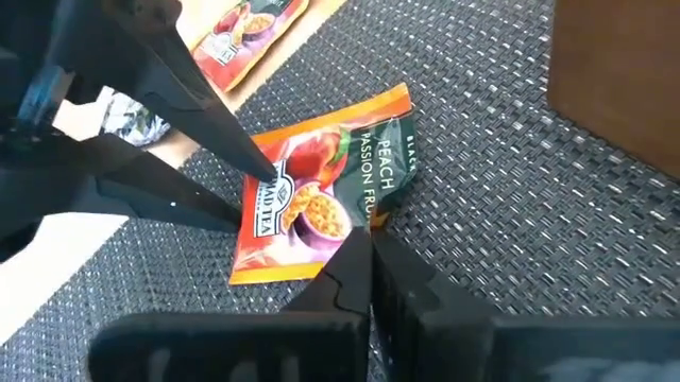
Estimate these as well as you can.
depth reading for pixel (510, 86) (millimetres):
116
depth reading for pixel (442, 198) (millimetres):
113
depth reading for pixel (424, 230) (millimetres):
112
